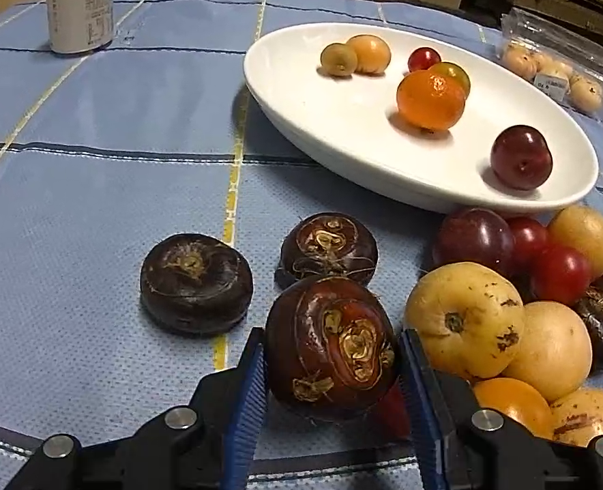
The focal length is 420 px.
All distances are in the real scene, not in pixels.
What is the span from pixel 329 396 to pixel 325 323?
0.019 metres

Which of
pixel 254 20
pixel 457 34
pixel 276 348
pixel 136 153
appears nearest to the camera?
pixel 276 348

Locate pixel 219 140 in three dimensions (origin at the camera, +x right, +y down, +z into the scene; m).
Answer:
(-0.050, -0.062, 0.246)

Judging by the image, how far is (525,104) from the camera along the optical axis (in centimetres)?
31.5

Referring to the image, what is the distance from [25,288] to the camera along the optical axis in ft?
0.514

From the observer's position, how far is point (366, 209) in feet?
0.724

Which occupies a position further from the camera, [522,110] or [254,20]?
[254,20]

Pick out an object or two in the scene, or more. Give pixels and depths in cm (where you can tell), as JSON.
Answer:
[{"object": "white oval bowl", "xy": [333, 117], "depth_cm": 27.0}, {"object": "white can", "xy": [80, 2], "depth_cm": 28.3}, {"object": "dark brown water chestnut", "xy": [329, 349]}]

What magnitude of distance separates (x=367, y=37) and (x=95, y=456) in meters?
0.342

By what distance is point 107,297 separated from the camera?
0.162 meters

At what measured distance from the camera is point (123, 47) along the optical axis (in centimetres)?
33.7

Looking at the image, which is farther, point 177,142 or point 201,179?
point 177,142

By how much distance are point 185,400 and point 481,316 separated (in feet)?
0.352

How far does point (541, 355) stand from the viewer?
0.138 m

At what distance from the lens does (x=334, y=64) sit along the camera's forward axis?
0.305 m

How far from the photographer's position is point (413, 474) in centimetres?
12.9

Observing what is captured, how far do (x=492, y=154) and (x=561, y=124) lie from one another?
11.4 centimetres

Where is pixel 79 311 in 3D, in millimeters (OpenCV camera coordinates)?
(-92, 28, 155)
